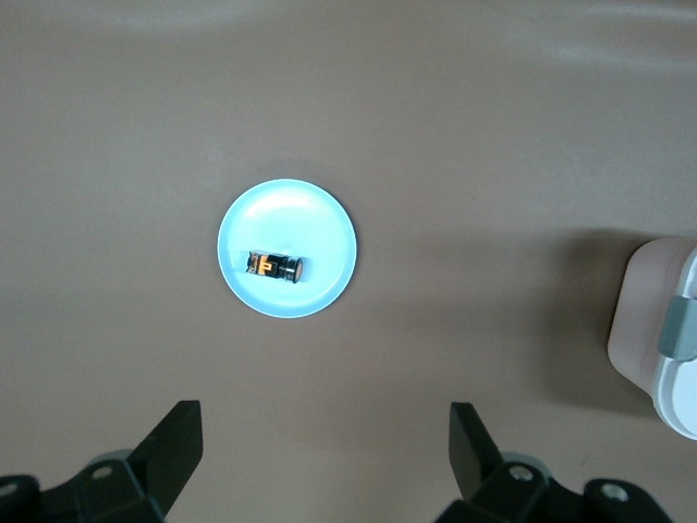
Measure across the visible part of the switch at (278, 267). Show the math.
True size ≈ 7.2 cm
Edge pixels: (247, 262), (302, 271)
Size in pixels = √((302 - 247)² + (271 - 262)²) = 56 px
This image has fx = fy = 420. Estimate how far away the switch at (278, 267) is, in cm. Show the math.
Depth = focal length · true size / size in pixels = 420 · 7.2 / 56 = 54.0 cm
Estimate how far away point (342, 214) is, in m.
0.558
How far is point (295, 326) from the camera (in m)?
0.596
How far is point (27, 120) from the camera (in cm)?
56.4
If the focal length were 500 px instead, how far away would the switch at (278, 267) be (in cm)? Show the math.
Depth = focal length · true size / size in pixels = 500 · 7.2 / 56 = 64.3 cm
